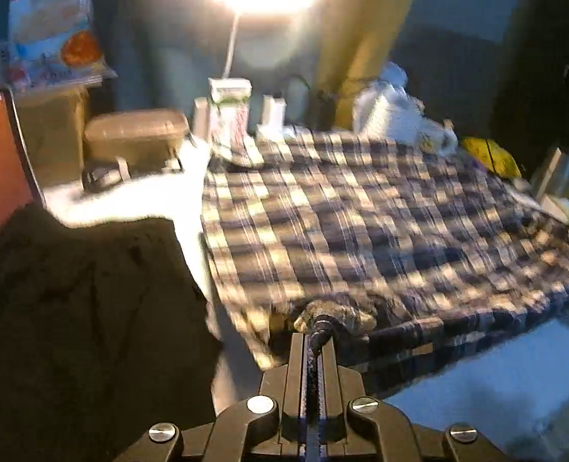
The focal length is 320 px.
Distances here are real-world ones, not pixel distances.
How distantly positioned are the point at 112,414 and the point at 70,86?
15.43 inches

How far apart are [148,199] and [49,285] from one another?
0.173 metres

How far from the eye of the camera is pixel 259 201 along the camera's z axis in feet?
1.186

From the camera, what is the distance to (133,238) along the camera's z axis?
0.847 feet

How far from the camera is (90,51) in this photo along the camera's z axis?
1.138 feet

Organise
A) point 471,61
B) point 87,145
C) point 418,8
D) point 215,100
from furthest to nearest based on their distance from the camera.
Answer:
point 471,61 > point 418,8 > point 215,100 > point 87,145

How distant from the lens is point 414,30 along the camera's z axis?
1.881 feet

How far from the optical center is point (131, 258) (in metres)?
0.241

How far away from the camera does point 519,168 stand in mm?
621

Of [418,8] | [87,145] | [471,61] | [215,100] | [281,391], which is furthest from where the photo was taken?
[471,61]

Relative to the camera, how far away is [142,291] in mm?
221

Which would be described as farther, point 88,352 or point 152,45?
point 152,45

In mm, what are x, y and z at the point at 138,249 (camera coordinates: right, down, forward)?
(-125, 13, 250)

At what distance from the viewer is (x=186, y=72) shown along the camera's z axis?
1.503ft

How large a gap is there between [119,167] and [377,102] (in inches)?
16.82

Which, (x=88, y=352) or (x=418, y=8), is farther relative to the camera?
(x=418, y=8)

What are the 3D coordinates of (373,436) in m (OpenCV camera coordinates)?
(0.021, 0.049, 0.061)

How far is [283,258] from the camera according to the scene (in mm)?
274

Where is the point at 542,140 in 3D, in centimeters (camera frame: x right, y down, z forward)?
(85.6, -33.9, 77.5)

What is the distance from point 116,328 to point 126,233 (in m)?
0.098

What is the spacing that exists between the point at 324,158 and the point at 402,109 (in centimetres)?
17.8

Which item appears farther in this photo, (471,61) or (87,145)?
(471,61)

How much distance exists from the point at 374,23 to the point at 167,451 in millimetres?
599
